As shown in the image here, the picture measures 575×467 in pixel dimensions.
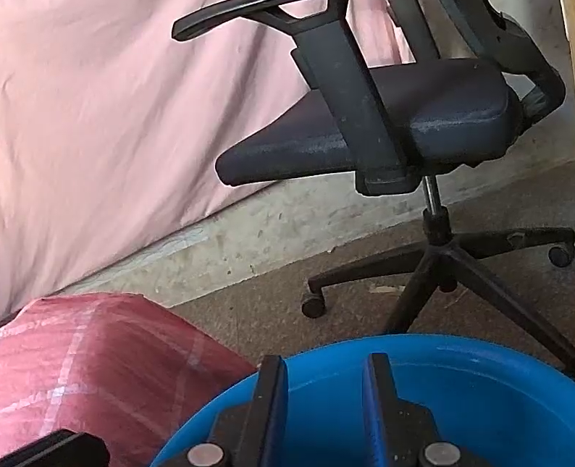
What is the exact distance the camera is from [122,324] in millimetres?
341

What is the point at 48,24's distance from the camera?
927mm

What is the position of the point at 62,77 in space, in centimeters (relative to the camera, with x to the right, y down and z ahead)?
(-58.1, -40.5, 99.0)

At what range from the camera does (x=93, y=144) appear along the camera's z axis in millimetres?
1068

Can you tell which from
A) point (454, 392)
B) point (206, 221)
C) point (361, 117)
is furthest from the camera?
point (206, 221)

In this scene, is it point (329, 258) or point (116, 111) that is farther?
point (329, 258)

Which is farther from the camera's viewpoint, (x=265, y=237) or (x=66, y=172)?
(x=265, y=237)

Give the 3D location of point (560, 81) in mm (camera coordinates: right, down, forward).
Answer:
(391, -229, 531)

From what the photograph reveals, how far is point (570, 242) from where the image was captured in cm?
86.4

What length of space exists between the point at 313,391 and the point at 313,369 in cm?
1.4

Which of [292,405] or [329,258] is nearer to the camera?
[292,405]

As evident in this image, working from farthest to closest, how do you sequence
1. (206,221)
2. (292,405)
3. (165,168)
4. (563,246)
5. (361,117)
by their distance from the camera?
(206,221)
(165,168)
(563,246)
(361,117)
(292,405)

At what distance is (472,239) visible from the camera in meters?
0.81

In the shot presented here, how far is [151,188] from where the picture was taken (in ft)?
3.70

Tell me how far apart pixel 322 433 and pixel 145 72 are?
0.99m

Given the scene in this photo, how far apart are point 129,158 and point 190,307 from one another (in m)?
0.48

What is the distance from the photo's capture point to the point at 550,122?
3.905 ft

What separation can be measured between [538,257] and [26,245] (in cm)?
137.2

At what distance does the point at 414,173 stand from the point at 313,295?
1.970 ft

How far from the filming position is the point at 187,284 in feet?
4.31

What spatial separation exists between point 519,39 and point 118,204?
101.2 centimetres

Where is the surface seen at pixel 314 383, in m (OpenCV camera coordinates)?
(0.017, 0.095, 0.272)

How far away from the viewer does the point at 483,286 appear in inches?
28.19
